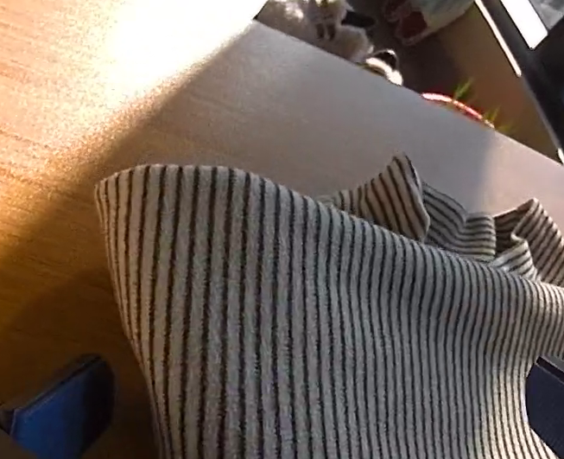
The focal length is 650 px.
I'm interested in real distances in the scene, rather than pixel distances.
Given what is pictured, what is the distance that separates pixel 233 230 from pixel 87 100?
9.9 centimetres

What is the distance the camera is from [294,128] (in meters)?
0.257

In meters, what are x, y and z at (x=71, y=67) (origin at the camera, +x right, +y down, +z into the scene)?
(-0.075, -0.056, 0.215)

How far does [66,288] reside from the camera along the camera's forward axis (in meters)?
0.172

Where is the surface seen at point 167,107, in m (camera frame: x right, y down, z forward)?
(-0.042, -0.044, 0.228)

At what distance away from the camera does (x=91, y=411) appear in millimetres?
124

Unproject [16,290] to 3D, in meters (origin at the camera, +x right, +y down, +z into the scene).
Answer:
(-0.072, 0.017, 0.164)

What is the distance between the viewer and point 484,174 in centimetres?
31.0

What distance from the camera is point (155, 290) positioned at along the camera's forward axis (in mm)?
136

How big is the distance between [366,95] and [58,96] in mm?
148

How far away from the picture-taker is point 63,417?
113 millimetres

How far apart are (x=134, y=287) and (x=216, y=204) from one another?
26 millimetres

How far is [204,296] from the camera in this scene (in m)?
0.135

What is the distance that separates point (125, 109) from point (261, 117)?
0.057 m

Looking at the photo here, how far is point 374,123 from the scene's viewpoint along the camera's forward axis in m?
0.287

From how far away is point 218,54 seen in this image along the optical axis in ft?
0.847
